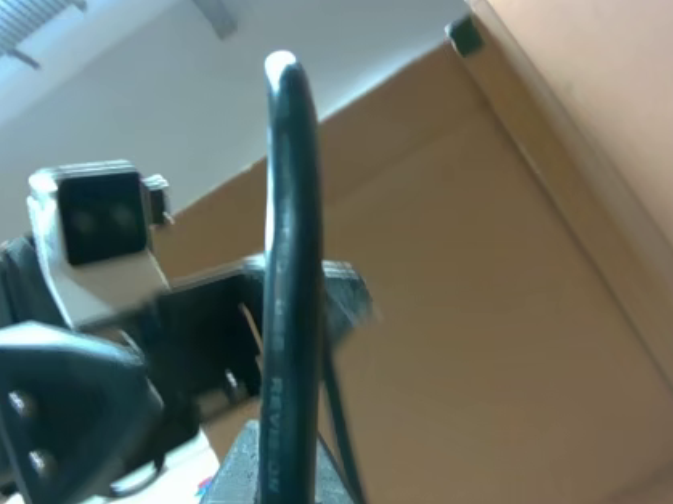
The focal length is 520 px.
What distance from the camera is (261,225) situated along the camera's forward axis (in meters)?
0.95

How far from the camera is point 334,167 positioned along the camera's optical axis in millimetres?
933

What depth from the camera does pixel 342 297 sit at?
20.6 cm

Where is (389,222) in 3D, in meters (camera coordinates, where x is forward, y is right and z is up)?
(0.901, 0.087, 0.050)

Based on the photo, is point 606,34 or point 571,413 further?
point 571,413

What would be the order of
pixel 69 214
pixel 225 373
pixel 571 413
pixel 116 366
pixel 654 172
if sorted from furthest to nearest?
pixel 571 413
pixel 654 172
pixel 225 373
pixel 69 214
pixel 116 366

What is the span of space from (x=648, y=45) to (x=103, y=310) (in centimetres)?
68.8

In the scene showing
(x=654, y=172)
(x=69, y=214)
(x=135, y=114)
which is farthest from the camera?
(x=135, y=114)

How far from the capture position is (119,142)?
2.50 m

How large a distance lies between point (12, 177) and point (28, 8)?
3.047ft

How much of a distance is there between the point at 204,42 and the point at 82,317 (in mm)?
2635

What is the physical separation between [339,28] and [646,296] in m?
2.09

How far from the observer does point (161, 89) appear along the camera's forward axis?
2528mm

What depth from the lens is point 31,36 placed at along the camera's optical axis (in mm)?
2126

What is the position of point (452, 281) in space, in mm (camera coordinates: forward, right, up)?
(869, 185, -49)

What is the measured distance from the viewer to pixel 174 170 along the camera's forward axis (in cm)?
246.5

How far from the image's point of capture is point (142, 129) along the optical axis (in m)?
2.50

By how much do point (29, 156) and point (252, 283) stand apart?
279.2 cm

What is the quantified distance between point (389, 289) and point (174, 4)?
7.613 ft

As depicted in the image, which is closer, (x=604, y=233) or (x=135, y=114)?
(x=604, y=233)

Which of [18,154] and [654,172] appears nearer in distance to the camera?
[654,172]

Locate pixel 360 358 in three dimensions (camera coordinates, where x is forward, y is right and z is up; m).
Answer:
(0.864, 0.037, -0.176)

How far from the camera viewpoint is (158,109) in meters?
2.51
